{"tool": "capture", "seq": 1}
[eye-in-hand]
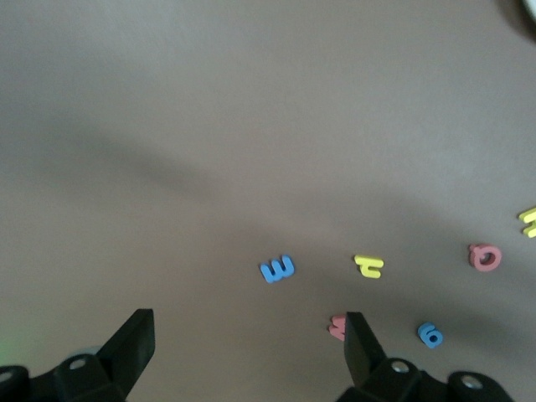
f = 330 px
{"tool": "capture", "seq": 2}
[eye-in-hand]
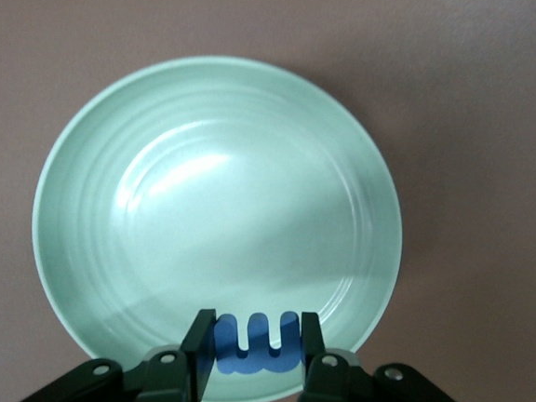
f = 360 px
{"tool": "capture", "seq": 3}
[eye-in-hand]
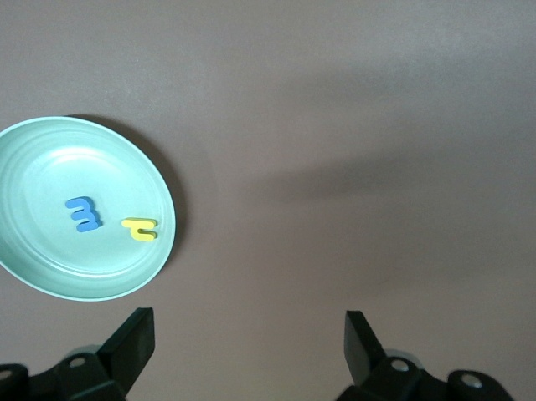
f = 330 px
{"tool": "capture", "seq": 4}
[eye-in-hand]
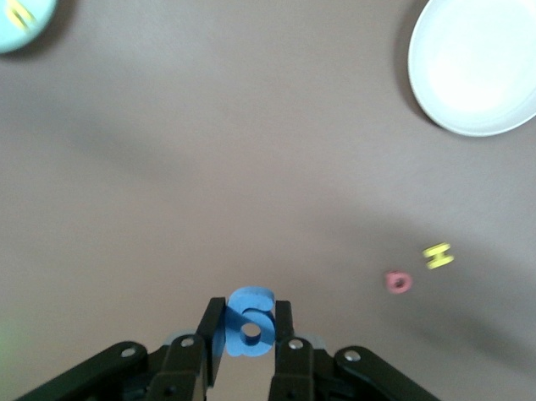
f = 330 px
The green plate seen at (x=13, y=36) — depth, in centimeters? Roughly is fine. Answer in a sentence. The green plate seen at (x=13, y=36) sits 41 centimetres from the camera.
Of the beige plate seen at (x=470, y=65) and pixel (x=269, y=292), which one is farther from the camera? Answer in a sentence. Comparing the beige plate seen at (x=470, y=65) and pixel (x=269, y=292), the more distant object is the beige plate seen at (x=470, y=65).
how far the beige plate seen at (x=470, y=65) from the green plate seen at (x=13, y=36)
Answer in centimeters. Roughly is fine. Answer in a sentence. In the real scene, the beige plate seen at (x=470, y=65) and the green plate seen at (x=13, y=36) are separated by 58 centimetres, point to point.
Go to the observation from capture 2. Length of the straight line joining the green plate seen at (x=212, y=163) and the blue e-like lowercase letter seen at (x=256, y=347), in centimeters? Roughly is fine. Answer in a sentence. The vector from the green plate seen at (x=212, y=163) to the blue e-like lowercase letter seen at (x=256, y=347) has a length of 11 centimetres.
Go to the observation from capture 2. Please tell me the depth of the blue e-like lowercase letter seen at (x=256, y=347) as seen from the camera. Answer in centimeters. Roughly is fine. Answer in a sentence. Looking through the camera, the blue e-like lowercase letter seen at (x=256, y=347) is about 15 centimetres away.
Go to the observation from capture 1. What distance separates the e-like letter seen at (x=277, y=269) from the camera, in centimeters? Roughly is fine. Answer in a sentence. The range from the camera to the e-like letter seen at (x=277, y=269) is 39 centimetres.
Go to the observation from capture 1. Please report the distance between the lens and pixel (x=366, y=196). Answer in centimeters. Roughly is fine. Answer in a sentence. Pixel (x=366, y=196) lies at roughly 37 centimetres from the camera.
